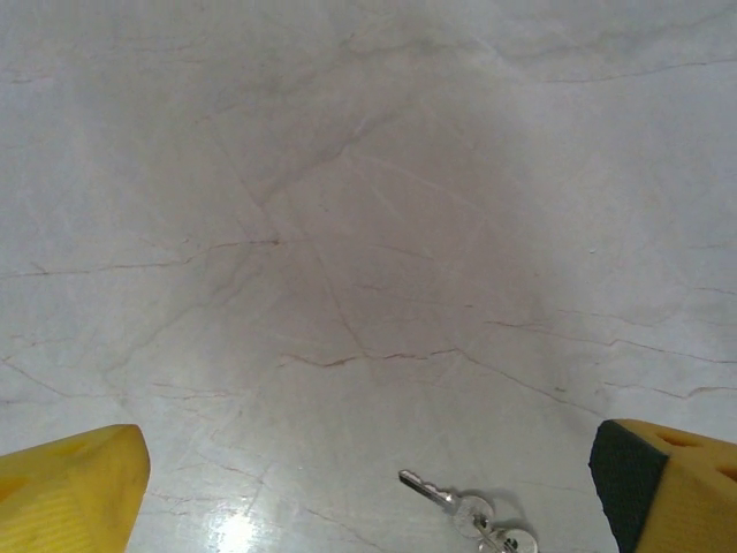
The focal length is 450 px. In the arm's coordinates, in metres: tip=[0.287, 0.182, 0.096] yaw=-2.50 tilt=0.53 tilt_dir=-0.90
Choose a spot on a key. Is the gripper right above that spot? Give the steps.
Key: pixel (441, 493)
Spot straight below the gripper: (373, 382)
Gap right in the image ≈ 0.026 m
Gap up in the image ≈ -0.044 m
Image right, in the arm's axes = (cos(yaw), sin(yaw)) = (cos(-2.50), sin(-2.50)) = (-0.801, -0.598)
Image up, in the arm's axes = (-sin(yaw), cos(yaw)) = (0.598, -0.801)
Move = gap right × image right + gap up × image up = 0.026 × (-0.801, -0.598) + (-0.044) × (0.598, -0.801) = (-0.047, 0.020) m
Goal = tip + move = (0.287, 0.182) + (-0.047, 0.020) = (0.240, 0.202) m
Length of the move = √((-0.047)² + 0.020²) = 0.051 m
Lined up (within 0.02 m)? 0.051 ≥ 0.02, so no
